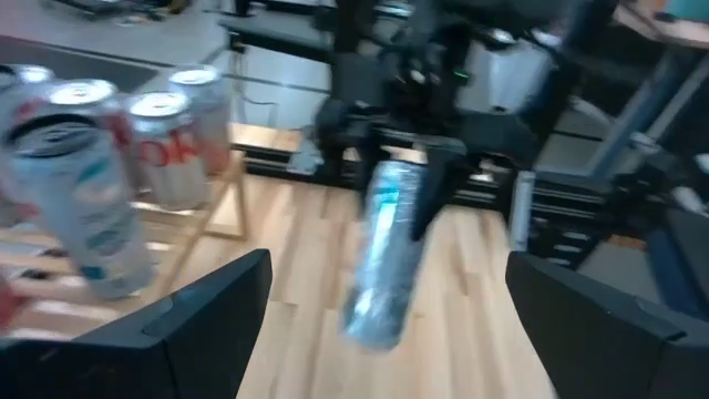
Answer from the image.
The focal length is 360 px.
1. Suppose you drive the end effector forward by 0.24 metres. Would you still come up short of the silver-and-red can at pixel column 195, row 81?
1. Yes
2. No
1.
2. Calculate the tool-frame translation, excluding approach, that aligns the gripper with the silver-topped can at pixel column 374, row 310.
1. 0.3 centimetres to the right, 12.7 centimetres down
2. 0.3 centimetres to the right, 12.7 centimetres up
1.
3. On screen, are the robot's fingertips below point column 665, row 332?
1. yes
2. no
2.
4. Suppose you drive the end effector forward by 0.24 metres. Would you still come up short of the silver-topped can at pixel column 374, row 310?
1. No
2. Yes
1.
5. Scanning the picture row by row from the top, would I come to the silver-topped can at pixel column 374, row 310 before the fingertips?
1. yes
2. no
2.
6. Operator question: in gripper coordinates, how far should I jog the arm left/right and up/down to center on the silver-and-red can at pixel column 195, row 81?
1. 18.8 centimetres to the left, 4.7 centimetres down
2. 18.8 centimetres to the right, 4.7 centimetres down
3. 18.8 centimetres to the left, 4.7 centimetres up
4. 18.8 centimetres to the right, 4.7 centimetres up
3.
